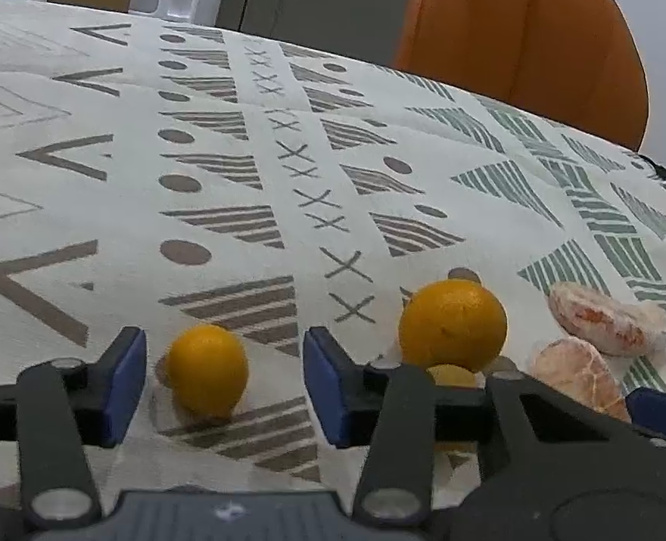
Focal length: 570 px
How much distance separates the camera from the spot at x=61, y=319?
about 16.3 cm
Can you tell how far the spot at x=603, y=342 is from the camera?
about 25.0 cm
Of the spot at x=178, y=514 and the spot at x=65, y=170, which one is farther from the camera?
the spot at x=65, y=170
Which lies at a shorter distance from the camera: the spot at x=406, y=50 or the spot at x=408, y=278?
the spot at x=408, y=278
depth of the spot at x=439, y=198
about 30.9 cm
